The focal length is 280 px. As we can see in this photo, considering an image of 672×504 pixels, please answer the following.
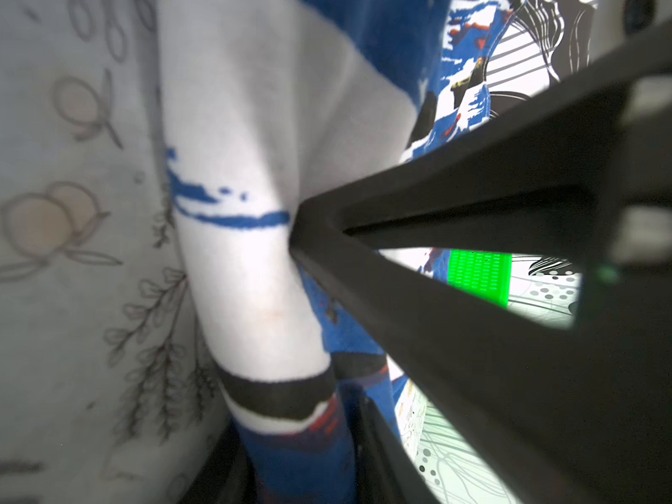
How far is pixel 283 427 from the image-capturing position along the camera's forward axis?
0.209ft

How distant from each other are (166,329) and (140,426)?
2.1cm

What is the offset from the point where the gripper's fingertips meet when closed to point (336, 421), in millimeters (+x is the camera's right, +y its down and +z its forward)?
(9, -11, -23)

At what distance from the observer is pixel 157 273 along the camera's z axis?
0.060 meters

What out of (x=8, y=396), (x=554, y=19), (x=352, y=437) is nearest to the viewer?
(x=8, y=396)

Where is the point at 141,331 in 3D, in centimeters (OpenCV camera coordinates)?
(-4.3, 1.6, 5.8)

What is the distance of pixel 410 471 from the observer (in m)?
0.066

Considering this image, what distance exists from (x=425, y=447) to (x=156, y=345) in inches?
28.92

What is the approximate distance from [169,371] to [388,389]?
74 mm

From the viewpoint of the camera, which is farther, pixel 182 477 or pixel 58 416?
pixel 182 477

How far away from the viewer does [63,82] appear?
4.2 cm

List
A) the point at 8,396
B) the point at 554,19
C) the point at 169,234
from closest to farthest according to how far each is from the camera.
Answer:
the point at 8,396 < the point at 169,234 < the point at 554,19

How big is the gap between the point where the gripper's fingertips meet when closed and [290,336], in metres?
0.044

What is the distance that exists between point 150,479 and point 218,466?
0.018 meters

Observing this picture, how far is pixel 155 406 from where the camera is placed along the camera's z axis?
0.207ft

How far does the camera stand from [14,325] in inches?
1.55

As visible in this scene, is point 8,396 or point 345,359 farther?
point 345,359

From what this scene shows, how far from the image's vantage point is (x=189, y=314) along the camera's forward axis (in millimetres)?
69

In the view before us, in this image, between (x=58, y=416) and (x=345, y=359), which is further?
(x=345, y=359)

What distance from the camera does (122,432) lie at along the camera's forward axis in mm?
57

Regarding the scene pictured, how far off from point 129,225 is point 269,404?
0.047 metres

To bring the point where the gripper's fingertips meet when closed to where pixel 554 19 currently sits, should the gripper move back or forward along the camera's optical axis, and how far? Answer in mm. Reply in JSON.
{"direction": "forward", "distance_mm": 324}

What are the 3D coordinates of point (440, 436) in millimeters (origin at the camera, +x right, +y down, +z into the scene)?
(229, 383, 655)

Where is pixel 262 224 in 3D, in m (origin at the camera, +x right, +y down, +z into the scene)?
(-0.016, -0.006, 0.060)

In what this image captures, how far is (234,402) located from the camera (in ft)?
0.211
